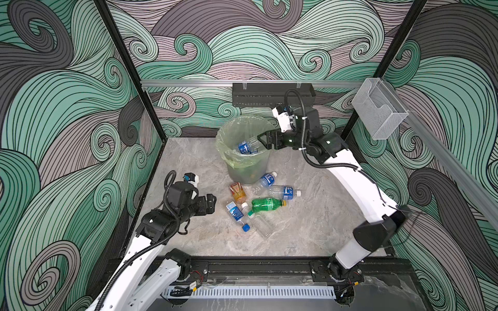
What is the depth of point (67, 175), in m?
0.599
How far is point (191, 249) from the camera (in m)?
0.811
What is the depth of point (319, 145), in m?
0.497
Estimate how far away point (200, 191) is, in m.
0.992
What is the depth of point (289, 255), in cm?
79.6
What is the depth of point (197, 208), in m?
0.628
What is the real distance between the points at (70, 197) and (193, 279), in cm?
51.6
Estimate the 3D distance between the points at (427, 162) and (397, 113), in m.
0.220
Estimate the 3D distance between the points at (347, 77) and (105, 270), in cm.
139.7
